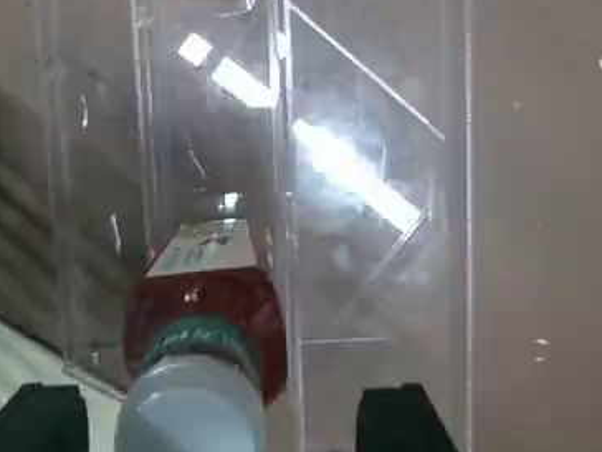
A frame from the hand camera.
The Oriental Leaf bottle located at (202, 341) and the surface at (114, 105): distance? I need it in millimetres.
I'd say 273 mm.

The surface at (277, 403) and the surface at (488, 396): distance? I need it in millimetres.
I'd say 153 mm.

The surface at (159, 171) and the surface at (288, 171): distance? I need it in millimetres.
I'd say 88 mm.

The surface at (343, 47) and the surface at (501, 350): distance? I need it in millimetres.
I'd say 242 mm.

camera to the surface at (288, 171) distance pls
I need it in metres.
Close to 0.436 m.

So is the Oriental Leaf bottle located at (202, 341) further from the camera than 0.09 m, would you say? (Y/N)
Y

